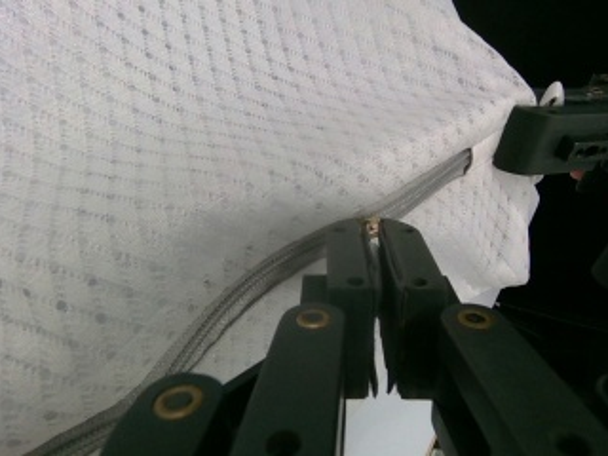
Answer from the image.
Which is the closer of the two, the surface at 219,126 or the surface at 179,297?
The surface at 179,297
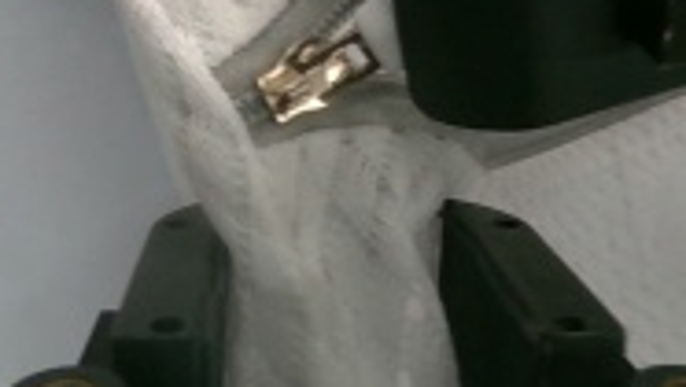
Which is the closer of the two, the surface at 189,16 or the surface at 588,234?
The surface at 189,16
